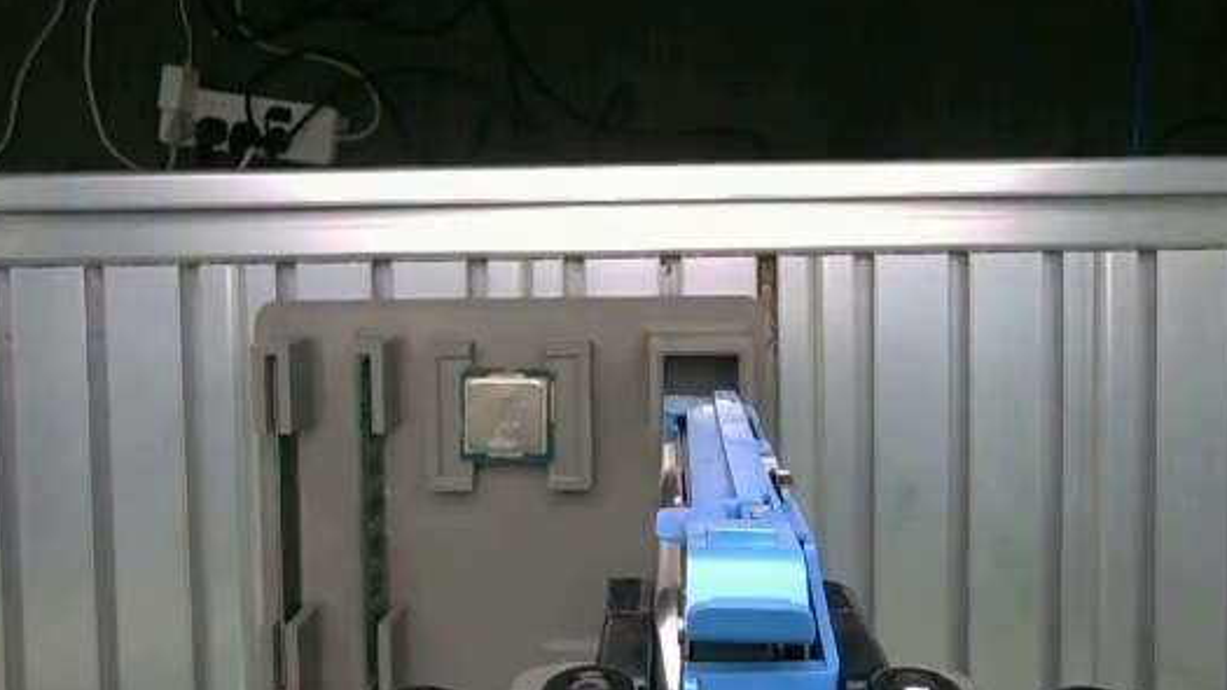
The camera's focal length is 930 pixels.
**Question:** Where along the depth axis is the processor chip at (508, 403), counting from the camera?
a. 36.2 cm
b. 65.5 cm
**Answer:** a

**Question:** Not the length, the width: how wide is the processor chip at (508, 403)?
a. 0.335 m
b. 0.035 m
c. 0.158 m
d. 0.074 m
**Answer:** b

